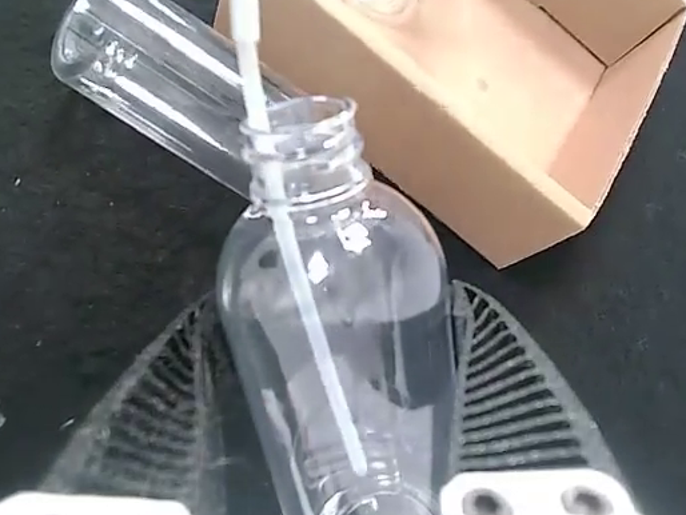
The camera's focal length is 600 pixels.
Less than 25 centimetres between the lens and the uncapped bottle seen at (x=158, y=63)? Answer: Yes
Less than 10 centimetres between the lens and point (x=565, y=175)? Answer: No
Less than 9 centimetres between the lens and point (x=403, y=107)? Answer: No
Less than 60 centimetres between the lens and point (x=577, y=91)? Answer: Yes
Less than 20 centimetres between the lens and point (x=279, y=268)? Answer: Yes
